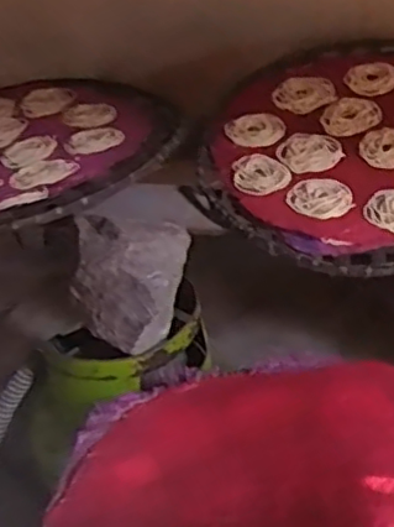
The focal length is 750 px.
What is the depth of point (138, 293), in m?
0.73
